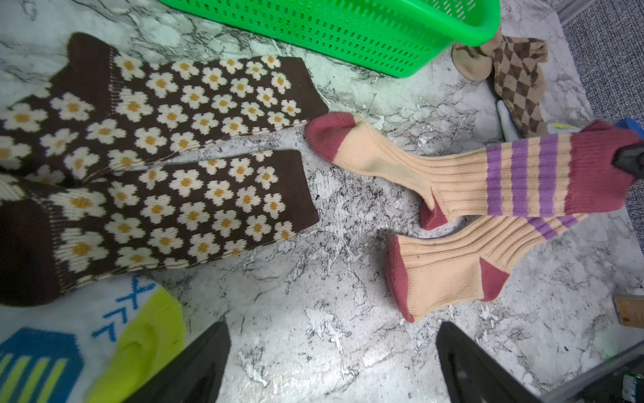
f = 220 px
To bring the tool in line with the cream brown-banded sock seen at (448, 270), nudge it right.
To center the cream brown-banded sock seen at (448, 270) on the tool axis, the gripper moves 13 centimetres to the right and 8 centimetres down.
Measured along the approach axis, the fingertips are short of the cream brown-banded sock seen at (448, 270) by 13 centimetres.
